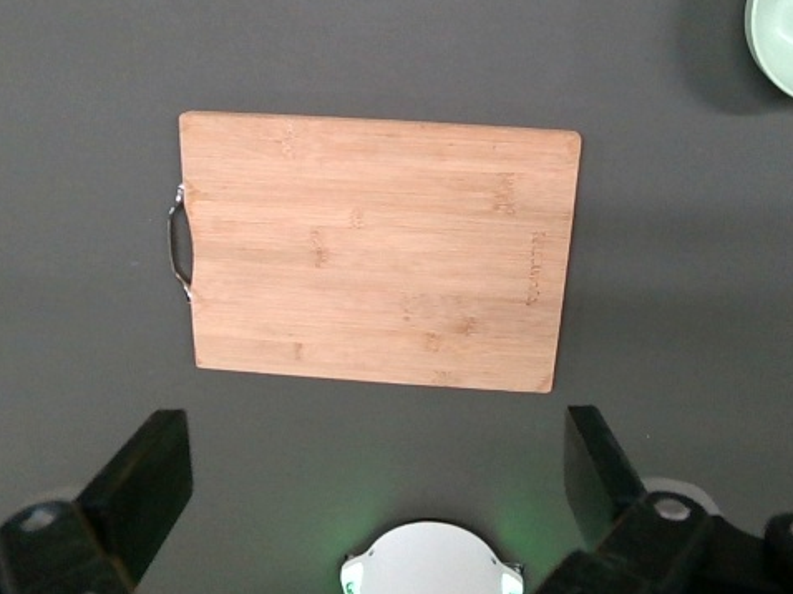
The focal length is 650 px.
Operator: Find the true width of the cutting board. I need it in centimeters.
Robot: around 32.9 centimeters
